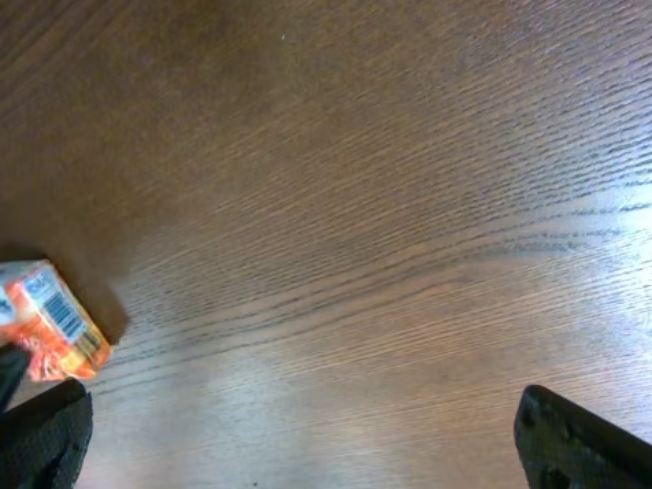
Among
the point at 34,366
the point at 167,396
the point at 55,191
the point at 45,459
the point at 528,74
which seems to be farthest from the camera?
the point at 167,396

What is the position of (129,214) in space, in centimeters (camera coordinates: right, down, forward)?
(-10.0, -1.5, 22.0)

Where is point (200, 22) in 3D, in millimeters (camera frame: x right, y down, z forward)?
(-48, -86, 168)

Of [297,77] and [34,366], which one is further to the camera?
[34,366]

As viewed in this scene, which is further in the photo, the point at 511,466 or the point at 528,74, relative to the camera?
the point at 511,466

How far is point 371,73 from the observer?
168mm

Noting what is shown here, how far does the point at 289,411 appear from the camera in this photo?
10.94 inches

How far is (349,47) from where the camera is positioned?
165 millimetres

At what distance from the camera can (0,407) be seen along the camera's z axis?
0.781ft

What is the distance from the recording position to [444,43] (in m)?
0.16

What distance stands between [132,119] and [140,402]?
0.20 meters

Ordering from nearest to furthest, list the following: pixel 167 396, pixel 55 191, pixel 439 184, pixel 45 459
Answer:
pixel 45 459
pixel 439 184
pixel 55 191
pixel 167 396

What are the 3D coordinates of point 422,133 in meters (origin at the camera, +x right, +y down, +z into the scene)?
(0.038, -0.044, 0.177)

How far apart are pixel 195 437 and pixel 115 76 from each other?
245mm

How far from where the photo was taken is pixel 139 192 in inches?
8.35

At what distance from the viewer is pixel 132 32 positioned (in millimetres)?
174

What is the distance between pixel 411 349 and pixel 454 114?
122 mm

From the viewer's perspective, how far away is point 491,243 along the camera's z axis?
0.20 metres

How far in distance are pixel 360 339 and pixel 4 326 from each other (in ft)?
0.66

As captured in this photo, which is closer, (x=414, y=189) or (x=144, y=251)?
(x=414, y=189)

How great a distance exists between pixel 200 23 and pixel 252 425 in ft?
0.79

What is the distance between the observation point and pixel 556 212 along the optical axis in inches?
7.29

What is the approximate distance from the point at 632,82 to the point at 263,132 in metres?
0.14
